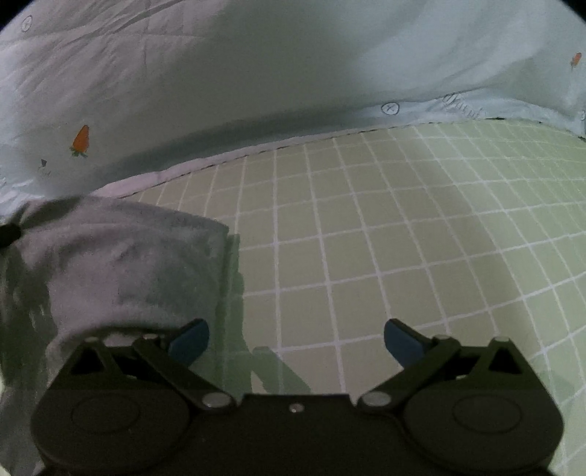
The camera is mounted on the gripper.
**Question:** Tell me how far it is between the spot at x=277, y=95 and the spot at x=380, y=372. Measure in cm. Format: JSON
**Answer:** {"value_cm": 30.6}

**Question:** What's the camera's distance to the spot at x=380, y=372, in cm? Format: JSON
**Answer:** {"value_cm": 14.7}

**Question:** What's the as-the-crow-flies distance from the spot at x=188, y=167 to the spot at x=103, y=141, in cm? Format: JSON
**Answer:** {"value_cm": 14.3}

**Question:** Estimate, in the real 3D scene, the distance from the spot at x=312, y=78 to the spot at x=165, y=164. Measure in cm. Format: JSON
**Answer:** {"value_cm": 23.0}

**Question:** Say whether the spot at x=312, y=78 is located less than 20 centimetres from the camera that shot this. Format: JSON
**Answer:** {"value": false}

